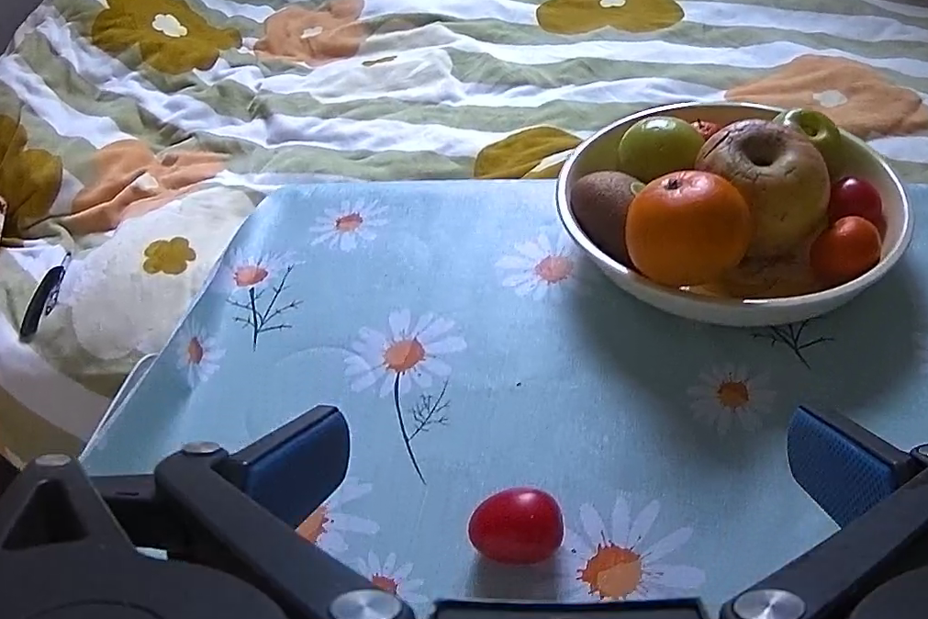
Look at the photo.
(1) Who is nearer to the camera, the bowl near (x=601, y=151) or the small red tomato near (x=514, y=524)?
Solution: small red tomato
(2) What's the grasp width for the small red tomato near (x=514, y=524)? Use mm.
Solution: 34
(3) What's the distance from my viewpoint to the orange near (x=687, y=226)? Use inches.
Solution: 11.3
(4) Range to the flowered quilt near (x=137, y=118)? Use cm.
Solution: 94.4
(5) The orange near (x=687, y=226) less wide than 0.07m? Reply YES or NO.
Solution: YES
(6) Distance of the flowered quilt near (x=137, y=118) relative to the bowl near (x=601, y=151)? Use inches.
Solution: 35.9
